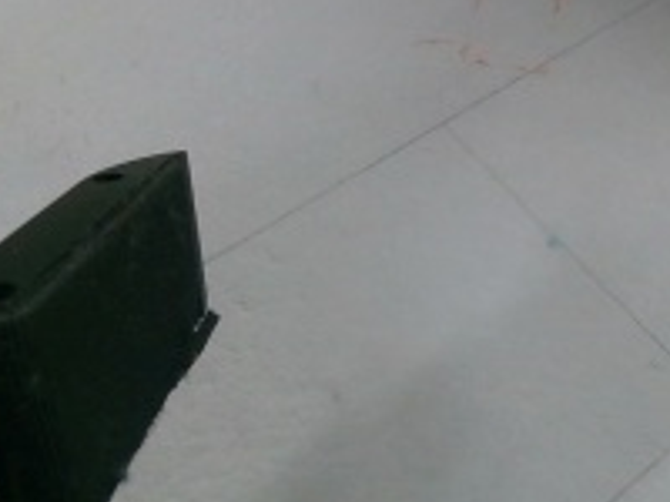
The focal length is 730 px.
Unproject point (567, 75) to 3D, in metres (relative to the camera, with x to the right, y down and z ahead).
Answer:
(0.062, -0.047, 0.187)

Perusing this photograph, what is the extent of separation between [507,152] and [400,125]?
0.091 ft

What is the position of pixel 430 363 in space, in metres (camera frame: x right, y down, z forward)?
(0.020, 0.023, 0.150)

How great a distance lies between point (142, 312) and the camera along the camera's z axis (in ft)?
0.287

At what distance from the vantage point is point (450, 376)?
0.486 ft

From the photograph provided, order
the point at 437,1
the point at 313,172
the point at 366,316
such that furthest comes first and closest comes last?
1. the point at 437,1
2. the point at 313,172
3. the point at 366,316

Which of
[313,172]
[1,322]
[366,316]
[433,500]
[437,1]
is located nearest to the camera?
[1,322]

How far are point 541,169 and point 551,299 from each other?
0.036 m

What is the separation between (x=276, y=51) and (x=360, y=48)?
22 mm

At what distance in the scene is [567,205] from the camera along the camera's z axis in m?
0.166

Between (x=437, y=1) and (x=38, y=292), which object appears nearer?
(x=38, y=292)

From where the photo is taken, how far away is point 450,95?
0.612 feet

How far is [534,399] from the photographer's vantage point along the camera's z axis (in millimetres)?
143

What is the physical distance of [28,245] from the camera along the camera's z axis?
80 mm

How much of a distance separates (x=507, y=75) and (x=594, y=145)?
3.1cm

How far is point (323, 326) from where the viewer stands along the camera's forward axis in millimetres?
157

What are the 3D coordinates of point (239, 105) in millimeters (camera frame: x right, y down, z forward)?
(-23, -37, 190)

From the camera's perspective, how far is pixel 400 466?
14.0 cm

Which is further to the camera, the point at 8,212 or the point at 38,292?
the point at 8,212

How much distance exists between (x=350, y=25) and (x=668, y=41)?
0.088 meters

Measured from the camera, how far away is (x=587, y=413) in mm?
141

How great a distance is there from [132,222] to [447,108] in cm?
11.6

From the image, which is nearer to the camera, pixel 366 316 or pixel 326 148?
pixel 366 316
